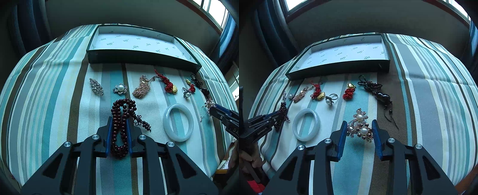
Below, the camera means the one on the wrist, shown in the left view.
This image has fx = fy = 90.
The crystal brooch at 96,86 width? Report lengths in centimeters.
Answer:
1.6cm
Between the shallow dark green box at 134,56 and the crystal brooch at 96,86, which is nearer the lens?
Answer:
The crystal brooch
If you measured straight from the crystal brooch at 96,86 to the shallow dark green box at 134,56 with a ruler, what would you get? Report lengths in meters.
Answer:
0.101m
